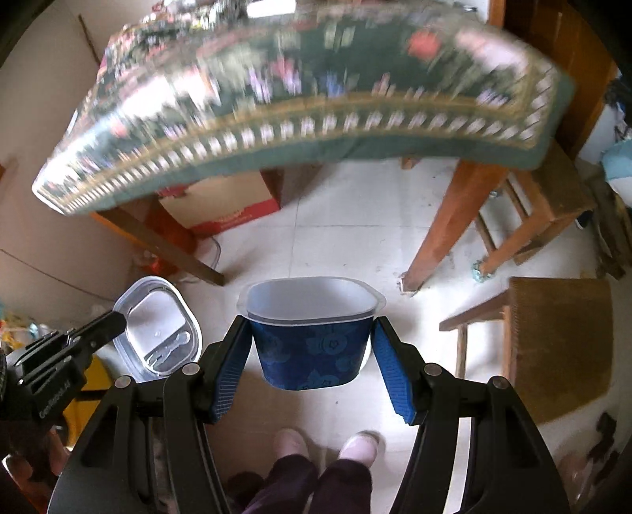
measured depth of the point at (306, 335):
10 centimeters
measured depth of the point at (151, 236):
53 centimeters
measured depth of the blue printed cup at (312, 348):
10 centimeters
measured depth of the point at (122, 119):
14 centimeters
